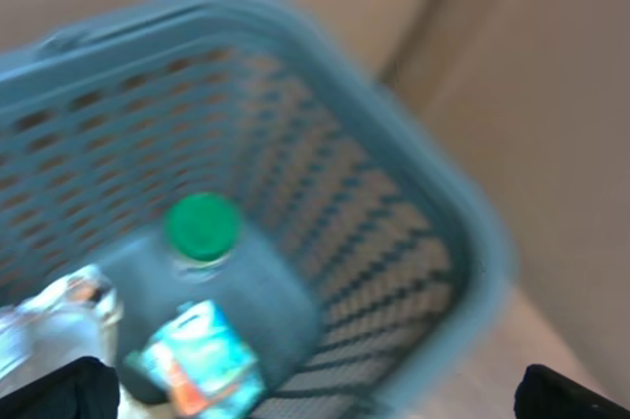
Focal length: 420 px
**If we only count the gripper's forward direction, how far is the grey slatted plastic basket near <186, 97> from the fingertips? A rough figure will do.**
Approximately 29 cm.

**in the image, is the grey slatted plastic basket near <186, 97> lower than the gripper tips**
No.

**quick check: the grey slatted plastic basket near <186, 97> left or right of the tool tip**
Left.

